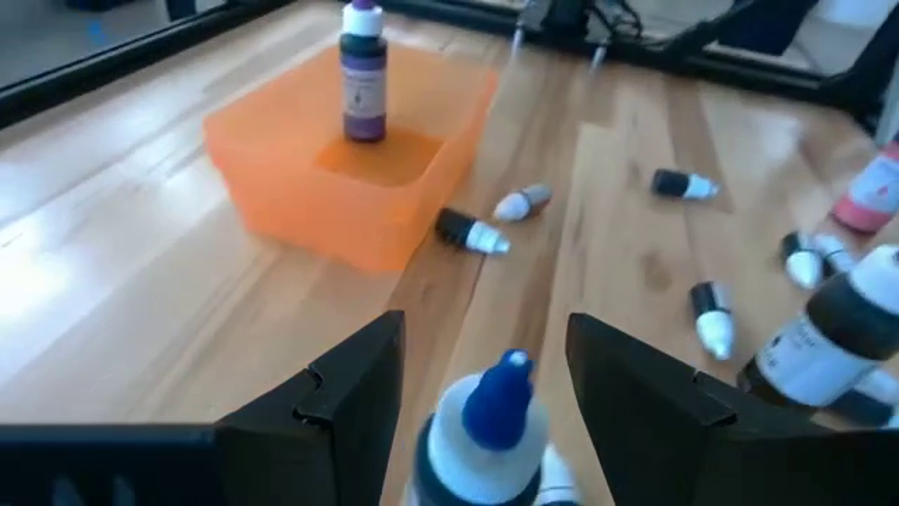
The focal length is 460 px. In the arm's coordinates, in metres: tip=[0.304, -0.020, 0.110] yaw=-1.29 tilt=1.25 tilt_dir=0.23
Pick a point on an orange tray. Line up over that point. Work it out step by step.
Orange tray: pixel (323, 211)
Spot straight below the gripper: below the image
Error right in the image ≈ -0.071 m
Error up in the image ≈ 0.132 m
Image right, in the arm's axes = (cos(yaw), sin(yaw)) = (cos(-1.29), sin(-1.29)) = (0.277, -0.961)
Image up, in the arm's axes = (-sin(yaw), cos(yaw)) = (0.961, 0.277)
Move = error right · image right + error up · image up = -0.071 · (0.277, -0.961) + 0.132 · (0.961, 0.277) = (0.107, 0.105) m
Goal = tip + move = (0.304, -0.020) + (0.107, 0.105) = (0.411, 0.085) m
Length of the move = √(0.107² + 0.105²) = 0.150 m
Lined up before the move (within 0.02 m)? 0.150 ≥ 0.02, so no
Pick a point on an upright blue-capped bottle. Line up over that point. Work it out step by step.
Upright blue-capped bottle: pixel (495, 409)
Spot straight below the gripper: below the image
Error right in the image ≈ 0.000 m
Error up in the image ≈ -0.019 m, ignoring height (the point only appears above the landing spot because of the viewpoint)
Image right, in the arm's axes = (cos(yaw), sin(yaw)) = (cos(-1.29), sin(-1.29)) = (0.277, -0.961)
Image up, in the arm's axes = (-sin(yaw), cos(yaw)) = (0.961, 0.277)
Move = error right · image right + error up · image up = 0.000 · (0.277, -0.961) + (-0.019) · (0.961, 0.277) = (-0.018, -0.005) m
Goal = tip + move = (0.304, -0.020) + (-0.018, -0.005) = (0.286, -0.025) m
Length of the move = √((-0.018)² + (-0.005)²) = 0.019 m
Lined up before the move (within 0.02 m)? 0.019 < 0.02, so yes
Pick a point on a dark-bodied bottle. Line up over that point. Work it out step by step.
Dark-bodied bottle: pixel (829, 338)
Spot straight below the gripper: below the image
Error right in the image ≈ 0.156 m
Error up in the image ≈ 0.055 m
Image right, in the arm's axes = (cos(yaw), sin(yaw)) = (cos(-1.29), sin(-1.29)) = (0.277, -0.961)
Image up, in the arm's axes = (-sin(yaw), cos(yaw)) = (0.961, 0.277)
Move = error right · image right + error up · image up = 0.156 · (0.277, -0.961) + 0.055 · (0.961, 0.277) = (0.096, -0.135) m
Goal = tip + move = (0.304, -0.020) + (0.096, -0.135) = (0.400, -0.155) m
Length of the move = √(0.096² + (-0.135)²) = 0.166 m
Lined up before the move (within 0.02 m)? 0.166 ≥ 0.02, so no
